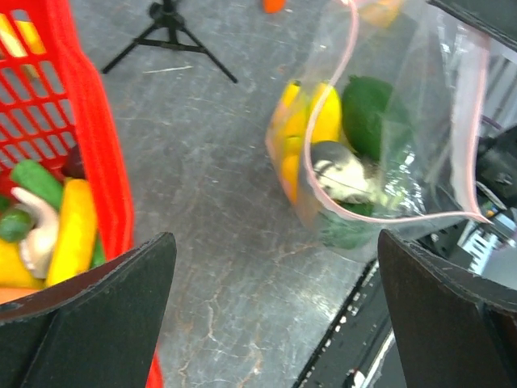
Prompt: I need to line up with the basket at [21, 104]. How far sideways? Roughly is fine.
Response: 0.25 metres to the left

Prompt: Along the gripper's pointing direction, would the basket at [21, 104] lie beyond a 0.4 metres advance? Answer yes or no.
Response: No

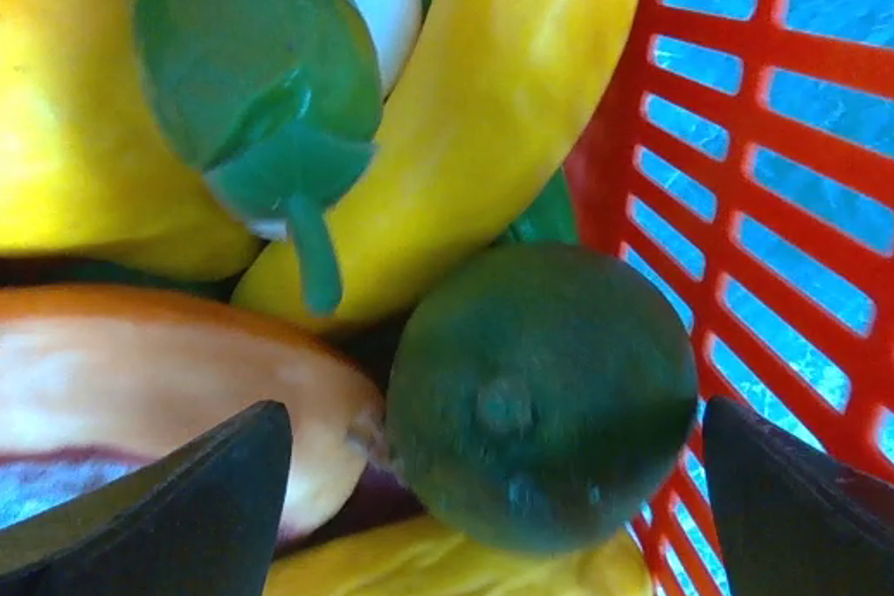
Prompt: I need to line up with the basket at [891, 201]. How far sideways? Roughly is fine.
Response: 0.06 metres to the right

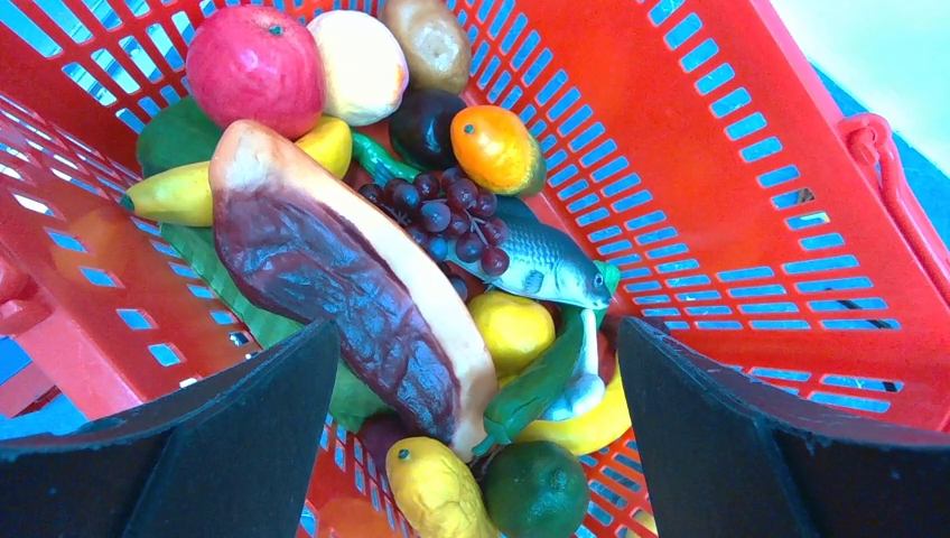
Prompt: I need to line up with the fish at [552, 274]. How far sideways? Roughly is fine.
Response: 0.06 metres to the right

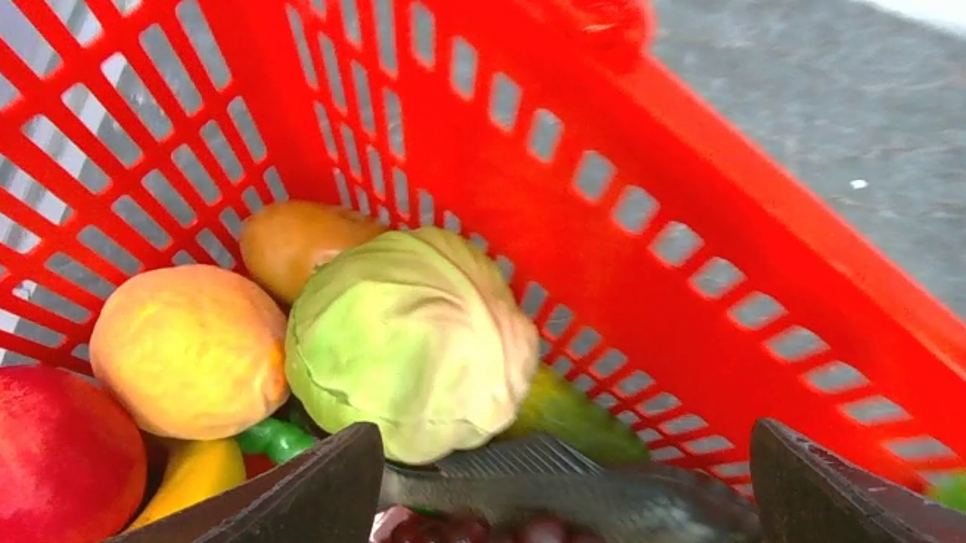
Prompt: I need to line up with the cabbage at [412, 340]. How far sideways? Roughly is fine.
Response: 0.05 metres to the left

